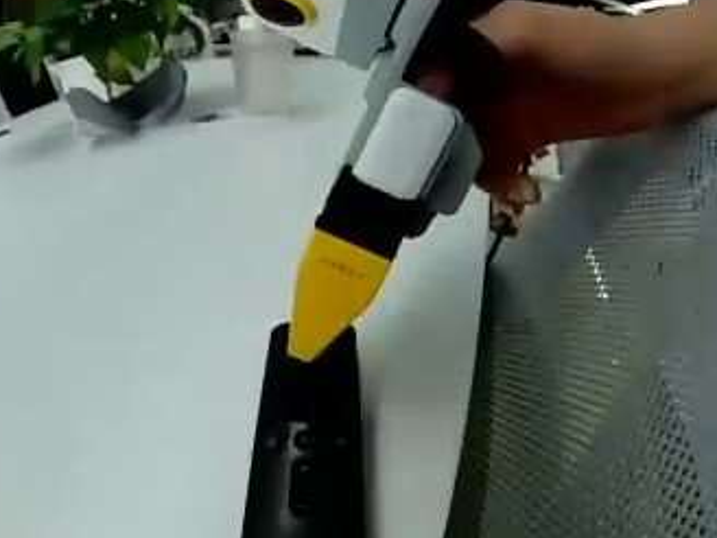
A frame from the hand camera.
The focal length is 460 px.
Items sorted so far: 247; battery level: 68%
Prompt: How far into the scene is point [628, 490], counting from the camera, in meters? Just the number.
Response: 0.113

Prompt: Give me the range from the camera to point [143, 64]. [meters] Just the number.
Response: 0.566

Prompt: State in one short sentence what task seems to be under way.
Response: A handheld tool with a yellow tip is being held against a black remote.

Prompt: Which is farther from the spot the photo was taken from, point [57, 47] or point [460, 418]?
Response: point [57, 47]

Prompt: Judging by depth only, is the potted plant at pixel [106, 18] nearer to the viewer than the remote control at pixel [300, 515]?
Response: nope

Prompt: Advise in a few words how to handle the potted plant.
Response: Hold the pot, keep it upright.

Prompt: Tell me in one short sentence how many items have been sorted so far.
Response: So far, 247 items have been sorted.

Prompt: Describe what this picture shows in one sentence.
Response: A hand is near a white and grey device with a yellow tip touching a black remote on a white table, with a potted plant behind and a grey mesh surface on the right.

